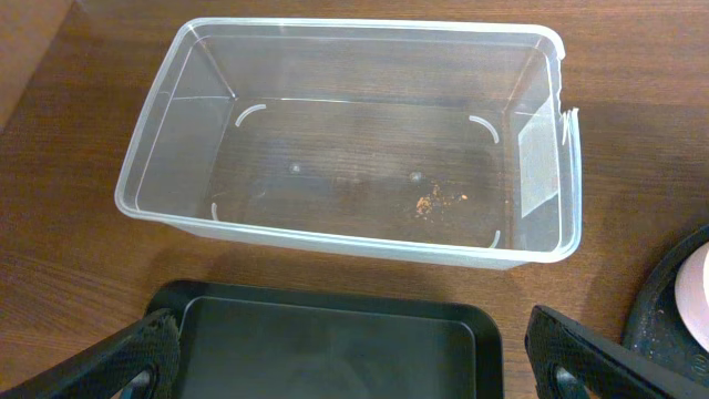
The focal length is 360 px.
<question>Required end-effector translation to the black tray located at x=277, y=344? No need to be exact. Answer in a sentence.</question>
<answer>Using the gripper's own axes, the move from the fingertips to the black tray located at x=277, y=344 is 6 centimetres to the left, 17 centimetres down and 14 centimetres forward.</answer>
